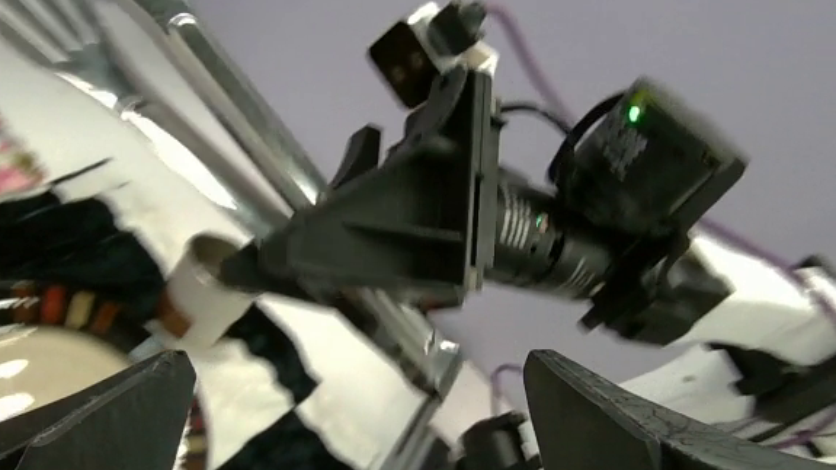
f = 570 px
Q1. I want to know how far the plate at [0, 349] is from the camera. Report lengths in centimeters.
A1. approximately 38.8 centimetres

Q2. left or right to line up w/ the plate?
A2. left

